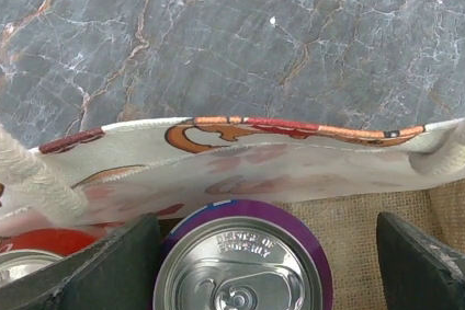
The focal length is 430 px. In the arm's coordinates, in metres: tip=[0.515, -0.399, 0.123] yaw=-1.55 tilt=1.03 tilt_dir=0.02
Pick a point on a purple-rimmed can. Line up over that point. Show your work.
Purple-rimmed can: pixel (245, 291)
Going straight down, the gripper lands at: (265, 219)
Offset right in the picture ≈ -0.005 m
Offset up in the picture ≈ -0.023 m
Picture right, in the arm's axes = (cos(yaw), sin(yaw)) = (cos(-1.55), sin(-1.55)) = (0.021, -1.000)
Picture up, in the arm's axes = (-sin(yaw), cos(yaw)) = (1.000, 0.021)
Move = offset right × picture right + offset up × picture up = -0.005 × (0.021, -1.000) + (-0.023) × (1.000, 0.021) = (-0.023, 0.005) m
Target = tip + move = (0.515, -0.399) + (-0.023, 0.005) = (0.492, -0.394) m
Length of the move = √((-0.023)² + 0.005²) = 0.024 m
Already lined up (within 0.02 m)? 0.024 ≥ 0.02, so no
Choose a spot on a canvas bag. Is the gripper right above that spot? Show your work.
Canvas bag: pixel (101, 176)
Going straight down, the gripper lands at: (265, 219)
Offset right in the picture ≈ -0.048 m
Offset up in the picture ≈ 0.012 m
Picture right, in the arm's axes = (cos(yaw), sin(yaw)) = (cos(-1.55), sin(-1.55)) = (0.021, -1.000)
Picture up, in the arm's axes = (-sin(yaw), cos(yaw)) = (1.000, 0.021)
Move = offset right × picture right + offset up × picture up = -0.048 × (0.021, -1.000) + 0.012 × (1.000, 0.021) = (0.011, 0.048) m
Target = tip + move = (0.515, -0.399) + (0.011, 0.048) = (0.526, -0.351) m
Length of the move = √(0.011² + 0.048²) = 0.049 m
Lined up (within 0.02 m)? 0.049 ≥ 0.02, so no
